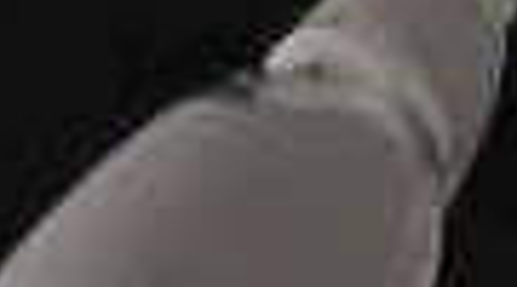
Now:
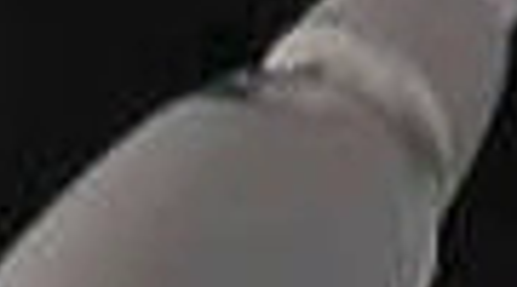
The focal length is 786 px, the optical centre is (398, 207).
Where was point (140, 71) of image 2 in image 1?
[134, 71]
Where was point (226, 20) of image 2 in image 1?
[223, 23]
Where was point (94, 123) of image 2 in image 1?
[83, 132]
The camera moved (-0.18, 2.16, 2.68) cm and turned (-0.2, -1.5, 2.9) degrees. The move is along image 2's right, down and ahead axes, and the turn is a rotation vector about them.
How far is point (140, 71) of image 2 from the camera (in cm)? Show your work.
Same point in image 1: (134, 71)
Lens distortion: too large to triangulate
Estimated depth ≈ 81.9 cm
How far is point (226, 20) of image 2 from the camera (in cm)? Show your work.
Same point in image 1: (223, 23)
Lens distortion: too large to triangulate
Estimated depth ≈ 80.1 cm
